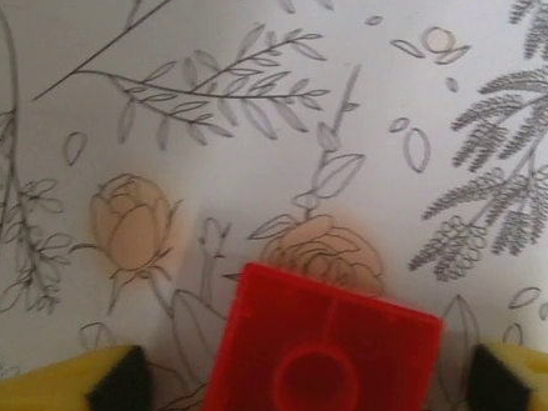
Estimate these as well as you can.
- pixel of the flowered table: (271,76)
- the spot at (175,124) camera depth: 10.1 cm
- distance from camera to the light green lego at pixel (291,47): not in view
- the spot at (166,377) observed depth: 9.8 cm
